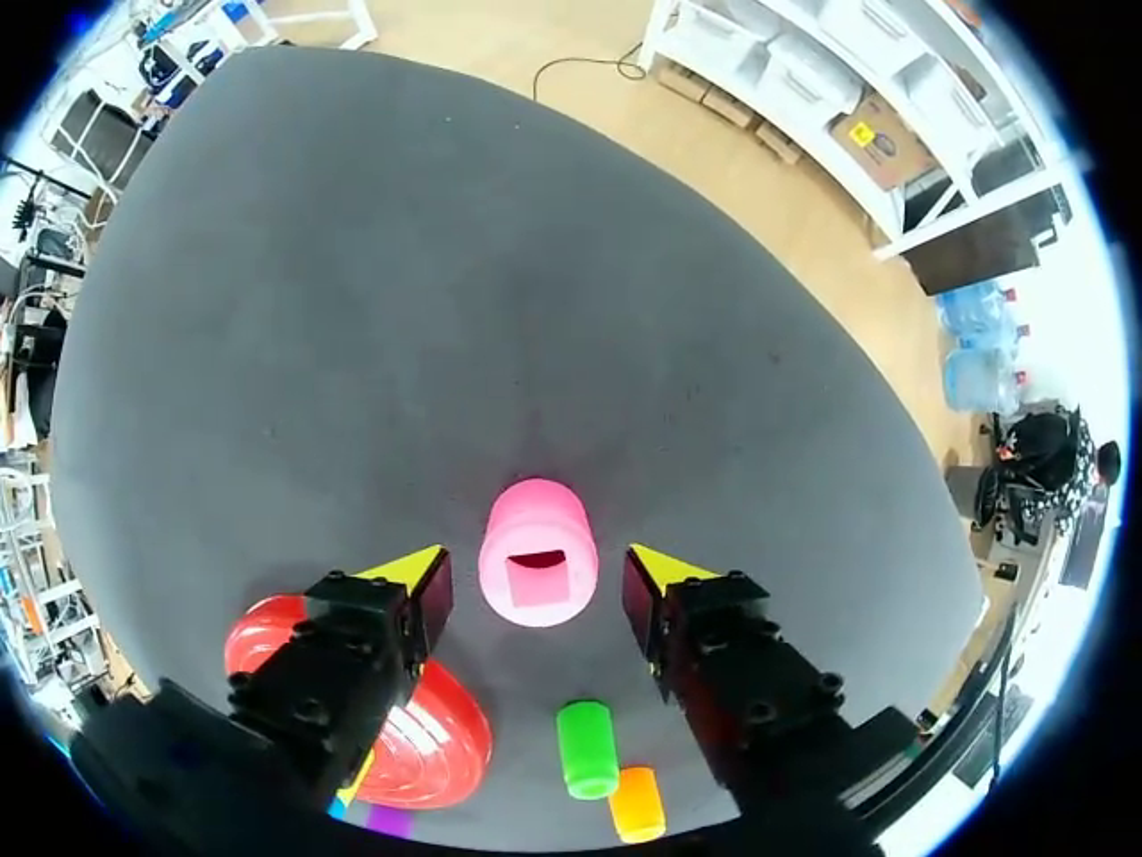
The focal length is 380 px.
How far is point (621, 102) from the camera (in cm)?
86.7
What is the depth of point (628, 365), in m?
0.15
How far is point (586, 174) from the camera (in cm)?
14.6
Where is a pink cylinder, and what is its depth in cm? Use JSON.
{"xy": [537, 554], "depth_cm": 10.1}
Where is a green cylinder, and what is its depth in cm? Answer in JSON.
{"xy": [589, 718], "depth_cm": 14.4}
